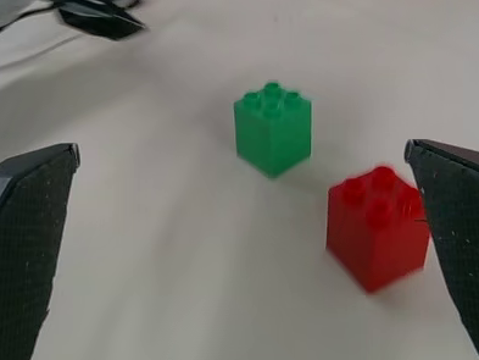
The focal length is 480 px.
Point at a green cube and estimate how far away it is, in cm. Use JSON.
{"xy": [273, 114], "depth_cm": 25.7}
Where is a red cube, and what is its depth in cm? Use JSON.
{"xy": [377, 223], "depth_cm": 18.6}
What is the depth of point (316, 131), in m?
0.307
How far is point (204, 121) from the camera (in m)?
0.326
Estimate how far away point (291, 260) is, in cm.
22.2
